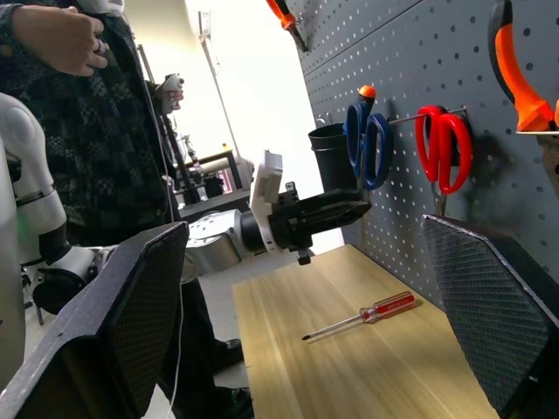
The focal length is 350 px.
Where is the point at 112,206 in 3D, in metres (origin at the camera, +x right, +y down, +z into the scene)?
(-0.407, -0.006, 0.862)

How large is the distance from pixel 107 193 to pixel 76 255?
1.552ft

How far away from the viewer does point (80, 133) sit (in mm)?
818

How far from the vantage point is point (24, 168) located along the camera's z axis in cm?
36.4

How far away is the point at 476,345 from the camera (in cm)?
7.8

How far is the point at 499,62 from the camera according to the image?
216 millimetres

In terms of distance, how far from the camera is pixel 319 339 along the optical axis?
0.50 m

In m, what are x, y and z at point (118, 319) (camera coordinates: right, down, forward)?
(-0.028, 0.020, 0.061)

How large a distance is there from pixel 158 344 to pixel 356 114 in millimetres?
420

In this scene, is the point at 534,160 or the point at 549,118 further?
the point at 534,160

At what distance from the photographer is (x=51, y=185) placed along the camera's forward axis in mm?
400

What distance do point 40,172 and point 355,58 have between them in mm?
426

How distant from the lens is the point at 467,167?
30.0 cm

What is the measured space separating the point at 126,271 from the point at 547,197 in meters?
0.31

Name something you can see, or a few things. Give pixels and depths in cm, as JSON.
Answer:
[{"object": "thin red-handled screwdriver", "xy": [362, 317], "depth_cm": 51.4}]

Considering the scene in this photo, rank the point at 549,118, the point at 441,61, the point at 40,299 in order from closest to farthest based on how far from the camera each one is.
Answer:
the point at 549,118 → the point at 441,61 → the point at 40,299

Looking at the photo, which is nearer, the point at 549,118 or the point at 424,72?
the point at 549,118

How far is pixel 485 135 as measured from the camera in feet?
0.99
